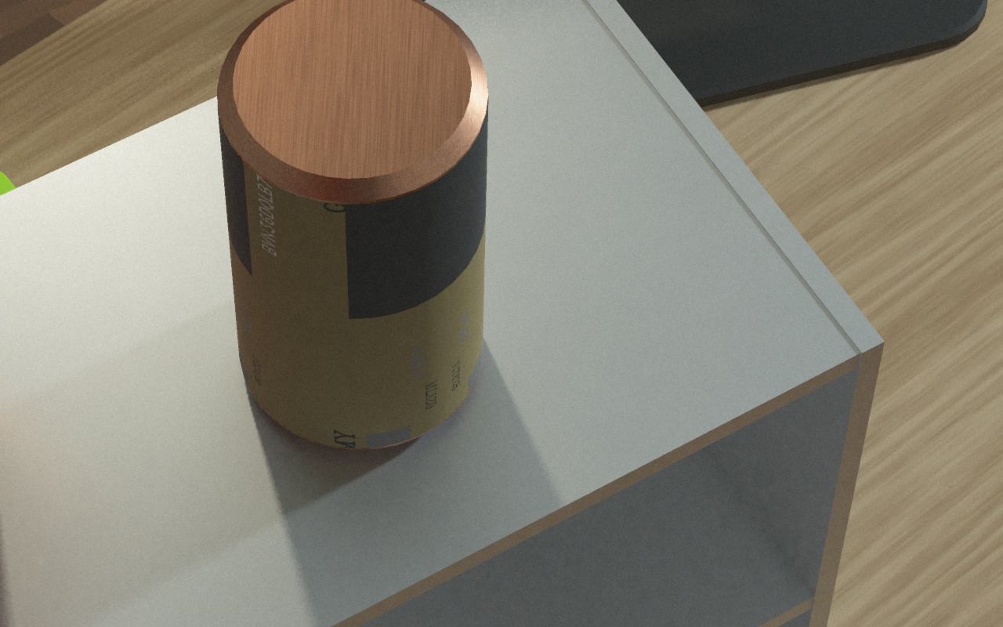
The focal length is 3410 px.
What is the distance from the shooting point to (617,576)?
3.441 ft

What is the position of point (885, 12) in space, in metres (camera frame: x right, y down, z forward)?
(0.152, -0.119, 1.346)

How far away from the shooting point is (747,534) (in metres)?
1.06

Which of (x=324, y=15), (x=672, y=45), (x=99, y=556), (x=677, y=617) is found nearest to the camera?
(x=324, y=15)

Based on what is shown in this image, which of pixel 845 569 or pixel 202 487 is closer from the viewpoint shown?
pixel 202 487

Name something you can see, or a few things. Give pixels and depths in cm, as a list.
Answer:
- can (356, 215): 81.6 cm

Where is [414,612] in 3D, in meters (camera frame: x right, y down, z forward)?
(-0.026, 0.091, 1.041)

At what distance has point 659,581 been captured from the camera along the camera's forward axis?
3.439ft

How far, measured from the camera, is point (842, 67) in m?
1.34

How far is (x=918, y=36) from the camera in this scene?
52.75 inches

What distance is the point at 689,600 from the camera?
1.04 m

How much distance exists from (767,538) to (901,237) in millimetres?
270

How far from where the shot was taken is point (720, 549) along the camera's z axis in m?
1.05

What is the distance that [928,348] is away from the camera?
1.27 metres

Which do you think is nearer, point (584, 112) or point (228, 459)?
point (228, 459)

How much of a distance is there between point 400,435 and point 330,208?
0.11 metres

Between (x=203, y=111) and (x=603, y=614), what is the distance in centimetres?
20.2

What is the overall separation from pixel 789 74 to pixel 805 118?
0.02 meters
